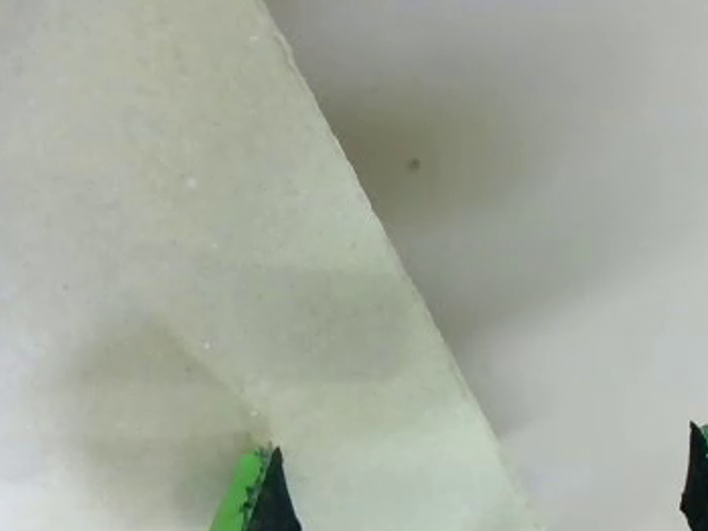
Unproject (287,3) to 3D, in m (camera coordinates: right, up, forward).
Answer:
(-0.020, 0.071, 0.194)

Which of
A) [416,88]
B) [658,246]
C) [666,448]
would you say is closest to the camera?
[416,88]

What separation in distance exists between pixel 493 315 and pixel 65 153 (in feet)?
0.560

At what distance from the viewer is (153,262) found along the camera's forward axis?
132 mm

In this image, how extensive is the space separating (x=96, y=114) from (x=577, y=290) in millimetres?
187

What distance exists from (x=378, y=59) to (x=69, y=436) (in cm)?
13.0

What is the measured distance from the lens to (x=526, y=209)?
0.237 meters

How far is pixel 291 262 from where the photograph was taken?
0.140 metres

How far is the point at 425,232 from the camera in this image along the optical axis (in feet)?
0.771

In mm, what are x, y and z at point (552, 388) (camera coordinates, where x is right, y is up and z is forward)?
(77, -48, 277)

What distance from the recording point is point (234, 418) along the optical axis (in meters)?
0.148

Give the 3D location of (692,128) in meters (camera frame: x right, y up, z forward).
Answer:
(0.115, 0.048, 0.233)

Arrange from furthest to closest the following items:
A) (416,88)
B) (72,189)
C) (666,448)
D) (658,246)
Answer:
(666,448)
(658,246)
(416,88)
(72,189)

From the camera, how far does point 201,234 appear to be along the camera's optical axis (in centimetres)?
13.3

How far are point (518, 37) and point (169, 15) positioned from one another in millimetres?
125

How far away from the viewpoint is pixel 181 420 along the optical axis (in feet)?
0.476

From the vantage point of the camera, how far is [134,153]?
12.4cm

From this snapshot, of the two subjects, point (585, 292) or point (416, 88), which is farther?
point (585, 292)

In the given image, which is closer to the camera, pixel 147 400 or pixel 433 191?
pixel 147 400

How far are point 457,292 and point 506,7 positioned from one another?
0.315 feet

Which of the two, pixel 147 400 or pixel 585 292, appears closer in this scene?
pixel 147 400

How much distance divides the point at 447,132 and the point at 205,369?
4.45 inches

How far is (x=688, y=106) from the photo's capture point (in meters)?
0.229
